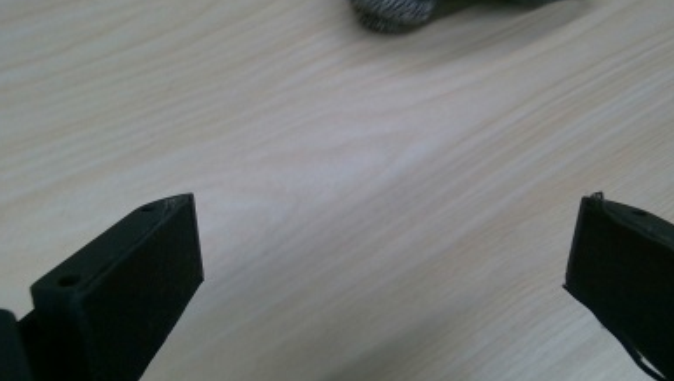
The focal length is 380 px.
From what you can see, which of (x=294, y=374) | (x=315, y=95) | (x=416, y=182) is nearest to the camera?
(x=294, y=374)

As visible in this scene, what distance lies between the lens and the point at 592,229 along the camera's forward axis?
8.2cm

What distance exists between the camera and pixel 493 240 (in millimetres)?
148

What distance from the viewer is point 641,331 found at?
0.072 metres

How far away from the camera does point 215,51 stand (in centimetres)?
19.5

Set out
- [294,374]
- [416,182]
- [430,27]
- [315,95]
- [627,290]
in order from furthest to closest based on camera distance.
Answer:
[430,27] → [315,95] → [416,182] → [294,374] → [627,290]

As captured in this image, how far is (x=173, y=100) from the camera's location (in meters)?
0.181

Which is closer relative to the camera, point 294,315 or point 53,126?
point 294,315

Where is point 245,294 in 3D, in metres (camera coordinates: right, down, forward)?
(-0.034, 0.038, 0.140)

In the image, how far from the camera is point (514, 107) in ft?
0.584

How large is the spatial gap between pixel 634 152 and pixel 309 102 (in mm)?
150

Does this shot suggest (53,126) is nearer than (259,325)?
No

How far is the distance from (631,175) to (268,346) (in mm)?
167

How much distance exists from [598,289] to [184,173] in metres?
0.150

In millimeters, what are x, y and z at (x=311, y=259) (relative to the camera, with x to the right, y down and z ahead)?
(-10, 26, 146)

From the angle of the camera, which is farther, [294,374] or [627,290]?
[294,374]

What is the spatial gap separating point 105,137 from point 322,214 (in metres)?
0.105

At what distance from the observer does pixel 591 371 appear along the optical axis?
127 millimetres

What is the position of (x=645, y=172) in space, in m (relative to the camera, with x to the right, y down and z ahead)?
(0.136, -0.008, 0.161)

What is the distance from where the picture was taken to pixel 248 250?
0.147 metres

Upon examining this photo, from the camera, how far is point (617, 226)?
0.250 feet

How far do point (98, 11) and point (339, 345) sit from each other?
214 mm

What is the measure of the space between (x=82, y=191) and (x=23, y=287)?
41 millimetres
